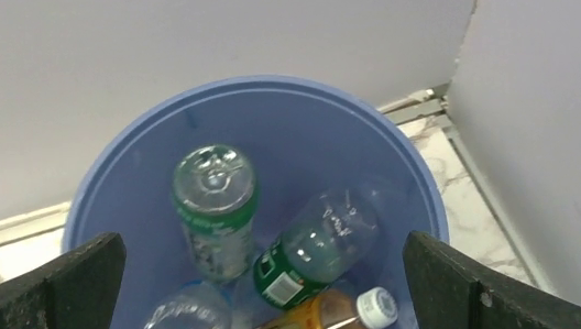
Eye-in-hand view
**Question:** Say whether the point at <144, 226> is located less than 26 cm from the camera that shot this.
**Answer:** nope

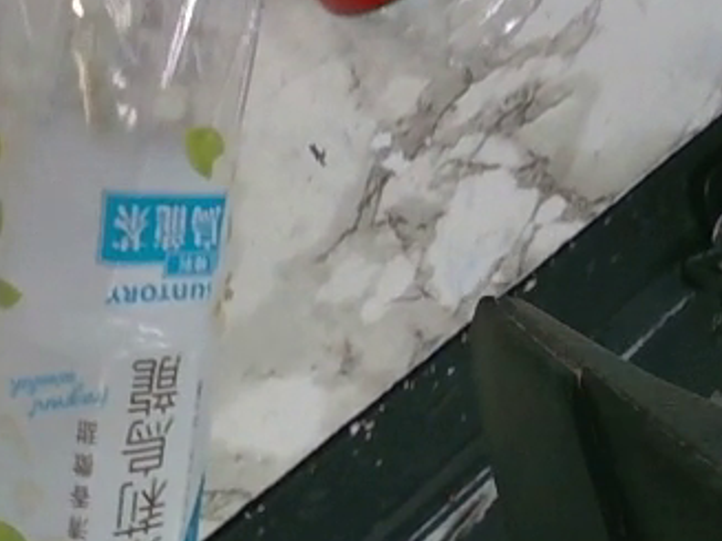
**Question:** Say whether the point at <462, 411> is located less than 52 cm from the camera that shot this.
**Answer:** yep

